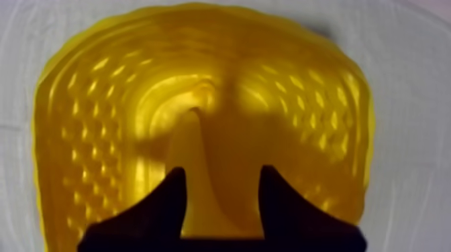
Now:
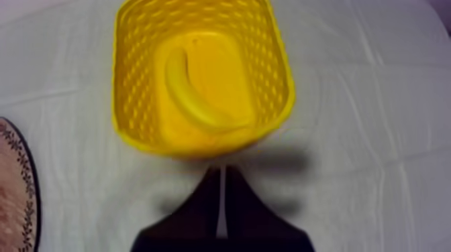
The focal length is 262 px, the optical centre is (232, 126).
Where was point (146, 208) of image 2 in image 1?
out of view
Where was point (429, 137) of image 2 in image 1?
out of view
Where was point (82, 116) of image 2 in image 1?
[33, 178]
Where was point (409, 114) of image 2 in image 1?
[441, 235]
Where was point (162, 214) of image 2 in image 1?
out of view
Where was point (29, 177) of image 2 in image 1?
out of view
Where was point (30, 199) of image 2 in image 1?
out of view
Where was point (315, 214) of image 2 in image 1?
out of view
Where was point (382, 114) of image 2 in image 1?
[415, 238]
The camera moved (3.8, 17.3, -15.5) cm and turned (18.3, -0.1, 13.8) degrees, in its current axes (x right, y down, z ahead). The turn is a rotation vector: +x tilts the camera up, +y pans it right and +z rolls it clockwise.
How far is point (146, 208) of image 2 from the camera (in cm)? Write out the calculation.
In image 1: out of view, so can't triangulate
Estimated depth ≈ 29.9 cm
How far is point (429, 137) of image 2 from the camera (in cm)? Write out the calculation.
In image 1: out of view, so can't triangulate
Estimated depth ≈ 35.5 cm
